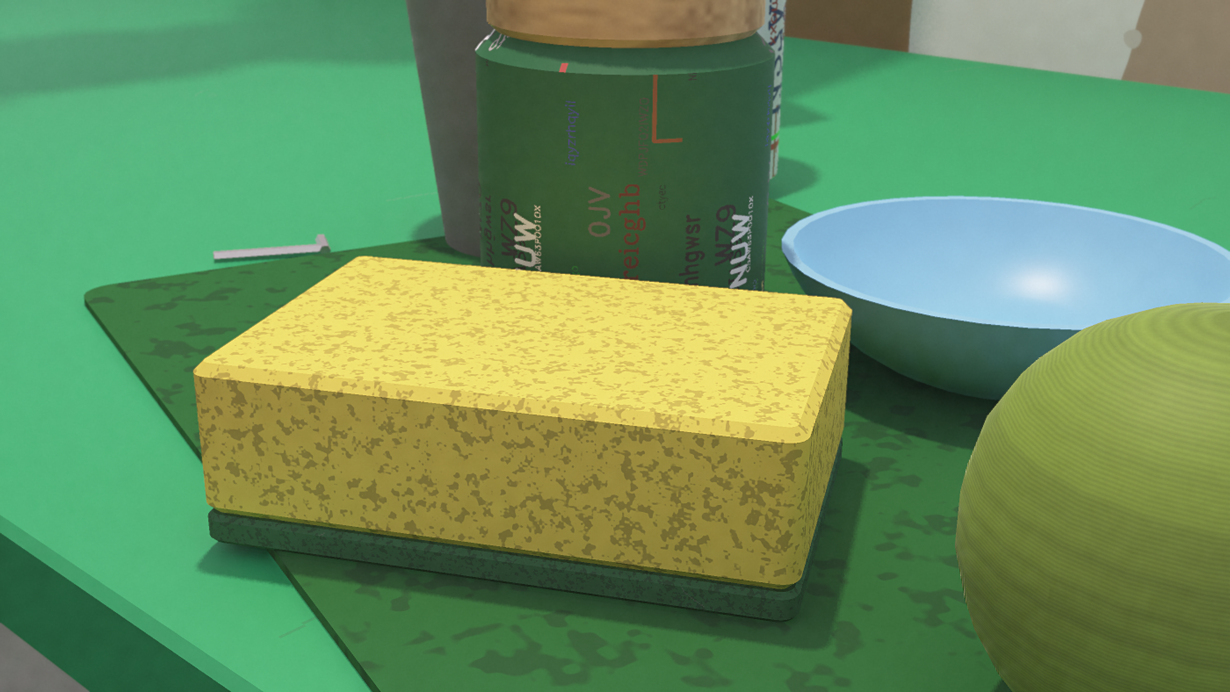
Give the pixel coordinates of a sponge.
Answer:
[536,432]

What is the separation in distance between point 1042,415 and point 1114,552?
0.02 metres

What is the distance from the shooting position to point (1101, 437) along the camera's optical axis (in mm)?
185

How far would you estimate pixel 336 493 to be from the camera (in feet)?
0.86

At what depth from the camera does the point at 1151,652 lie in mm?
178

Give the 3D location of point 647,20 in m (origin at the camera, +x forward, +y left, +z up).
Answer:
(0.306, -0.007, 0.070)

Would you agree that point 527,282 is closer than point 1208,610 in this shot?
No

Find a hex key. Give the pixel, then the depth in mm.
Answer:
[273,252], 455 mm

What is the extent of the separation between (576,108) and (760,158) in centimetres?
4.8

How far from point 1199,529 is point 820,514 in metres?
0.11

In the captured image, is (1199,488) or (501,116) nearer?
(1199,488)

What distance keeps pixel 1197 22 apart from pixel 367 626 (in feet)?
2.13

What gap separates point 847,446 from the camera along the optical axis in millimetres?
319

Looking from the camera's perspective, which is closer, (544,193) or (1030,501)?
(1030,501)

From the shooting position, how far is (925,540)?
27.8cm

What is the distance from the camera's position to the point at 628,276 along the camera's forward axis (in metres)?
0.32

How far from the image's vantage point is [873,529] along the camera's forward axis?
0.925 feet

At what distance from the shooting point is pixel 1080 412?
19.0 centimetres

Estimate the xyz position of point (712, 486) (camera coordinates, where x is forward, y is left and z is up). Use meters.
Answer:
(0.242, -0.017, -0.024)
